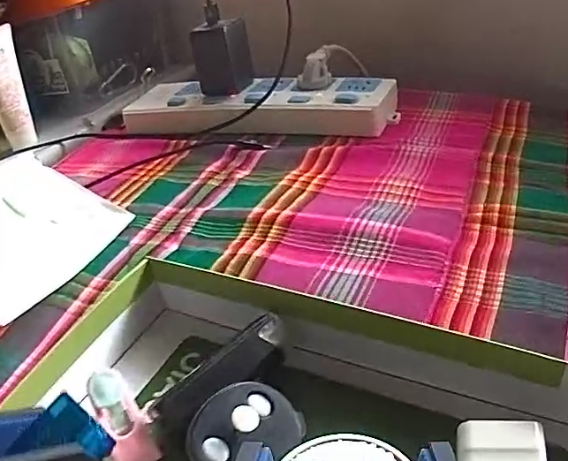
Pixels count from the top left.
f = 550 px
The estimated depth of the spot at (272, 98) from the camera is 47 cm.
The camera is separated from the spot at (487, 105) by 47 cm.
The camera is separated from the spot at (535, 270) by 27 cm.
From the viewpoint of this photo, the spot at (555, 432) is 19 cm away.
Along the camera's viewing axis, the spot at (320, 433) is 21 cm out.
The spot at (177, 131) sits 50 cm from the camera.
